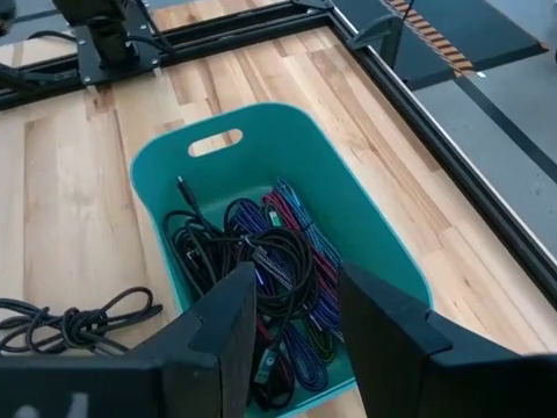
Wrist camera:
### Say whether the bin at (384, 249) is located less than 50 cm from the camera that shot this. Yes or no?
Yes

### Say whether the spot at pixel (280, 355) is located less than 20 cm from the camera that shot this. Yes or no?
No

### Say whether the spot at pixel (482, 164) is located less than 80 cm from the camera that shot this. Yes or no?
No

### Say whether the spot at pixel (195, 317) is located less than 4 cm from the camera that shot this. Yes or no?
No

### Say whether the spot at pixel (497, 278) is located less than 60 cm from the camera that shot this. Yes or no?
Yes

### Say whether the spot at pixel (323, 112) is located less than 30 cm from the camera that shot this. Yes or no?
No

